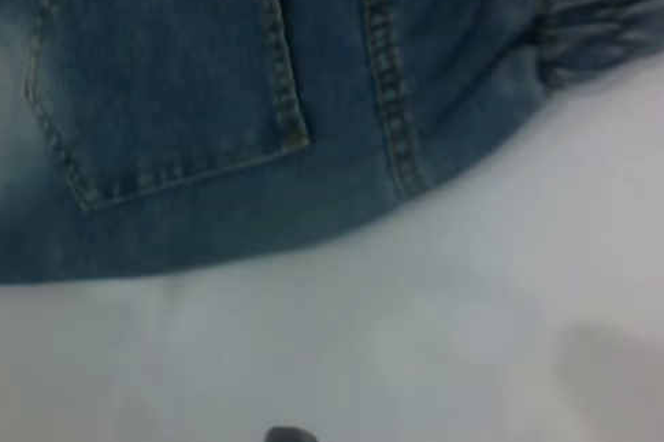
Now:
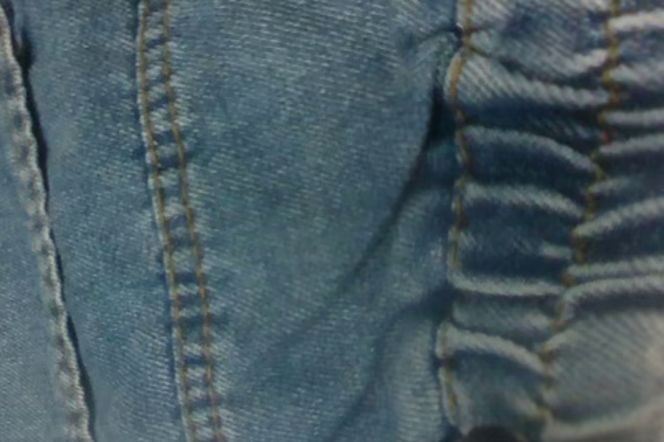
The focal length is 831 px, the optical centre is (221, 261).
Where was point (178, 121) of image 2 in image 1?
out of view
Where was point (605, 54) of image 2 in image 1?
out of view
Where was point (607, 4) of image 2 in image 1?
out of view
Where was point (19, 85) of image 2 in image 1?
out of view
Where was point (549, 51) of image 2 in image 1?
out of view
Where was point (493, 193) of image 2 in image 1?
out of view
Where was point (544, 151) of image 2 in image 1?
out of view
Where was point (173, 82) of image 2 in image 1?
out of view
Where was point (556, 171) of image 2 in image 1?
out of view
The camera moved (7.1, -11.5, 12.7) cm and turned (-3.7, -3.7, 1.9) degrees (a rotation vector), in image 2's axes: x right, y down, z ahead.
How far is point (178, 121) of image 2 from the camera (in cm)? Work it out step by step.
Match in image 1: out of view, so can't triangulate
Depth by eye ≈ 14.1 cm
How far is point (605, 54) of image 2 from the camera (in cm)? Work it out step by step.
Match in image 1: out of view, so can't triangulate
Depth by eye ≈ 11.0 cm
